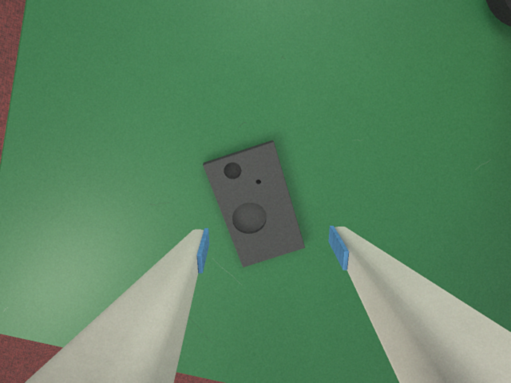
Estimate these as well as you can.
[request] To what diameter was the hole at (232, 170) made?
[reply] About 0.015 m
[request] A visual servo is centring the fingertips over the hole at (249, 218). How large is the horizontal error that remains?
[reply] About 0.047 m
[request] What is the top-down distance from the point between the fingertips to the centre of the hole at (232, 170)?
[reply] About 0.017 m
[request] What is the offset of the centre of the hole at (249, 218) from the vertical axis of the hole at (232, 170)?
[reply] About 0.048 m
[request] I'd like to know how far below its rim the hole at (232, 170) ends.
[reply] About 0.007 m
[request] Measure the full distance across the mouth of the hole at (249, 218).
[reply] About 0.032 m
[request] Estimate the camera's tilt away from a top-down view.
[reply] About 21 deg
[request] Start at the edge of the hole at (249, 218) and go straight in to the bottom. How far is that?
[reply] About 0.004 m
